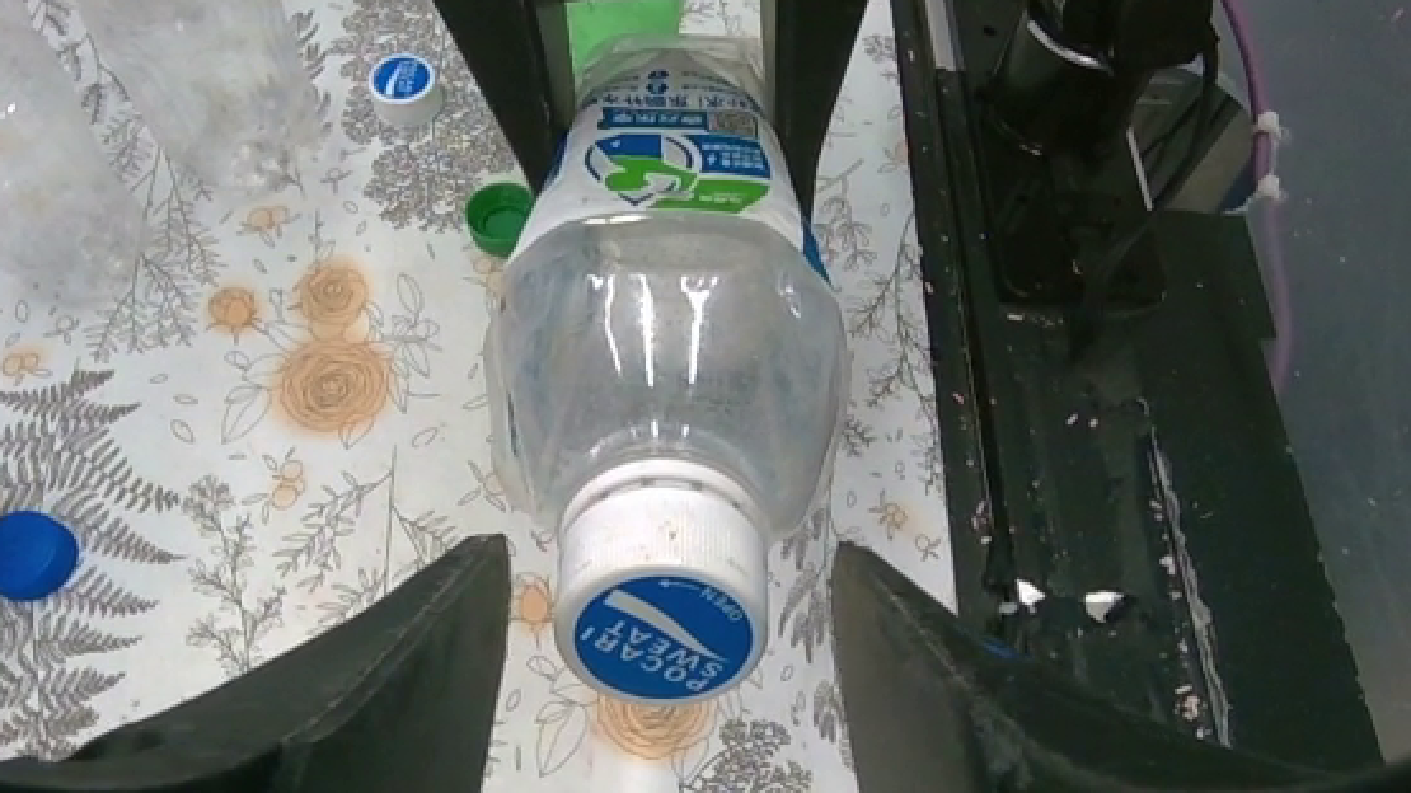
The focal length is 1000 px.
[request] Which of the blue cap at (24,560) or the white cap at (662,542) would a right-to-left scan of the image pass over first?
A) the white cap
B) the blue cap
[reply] A
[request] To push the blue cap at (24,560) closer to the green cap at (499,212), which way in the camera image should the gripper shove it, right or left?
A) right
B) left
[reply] A
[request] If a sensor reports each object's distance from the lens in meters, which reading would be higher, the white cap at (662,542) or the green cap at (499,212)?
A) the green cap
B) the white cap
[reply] A
